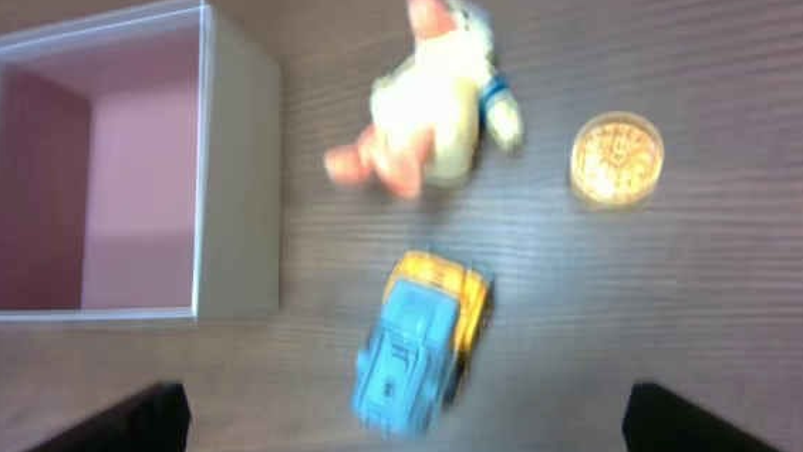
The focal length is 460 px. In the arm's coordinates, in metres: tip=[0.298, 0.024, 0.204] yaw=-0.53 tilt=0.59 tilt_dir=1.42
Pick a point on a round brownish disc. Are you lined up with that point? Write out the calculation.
Round brownish disc: pixel (617, 154)
Where the gripper would land: (473, 335)
Gap right in the picture: about 0.084 m
Gap up in the picture: about 0.106 m
Picture right, in the arm's axes = (cos(yaw), sin(yaw)) = (cos(-0.53), sin(-0.53)) = (0.863, -0.506)
Picture up, in the arm's axes = (-sin(yaw), cos(yaw)) = (0.506, 0.863)
Move = gap right * picture right + gap up * picture up = 0.084 * (0.863, -0.506) + 0.106 * (0.506, 0.863) = (0.126, 0.049) m
New position = tip + move = (0.298, 0.024) + (0.126, 0.049) = (0.424, 0.073) m
Distance to move = sqrt(0.126^2 + 0.049^2) = 0.135 m
Lined up (within 0.02 m)? 0.135 >= 0.02, so no
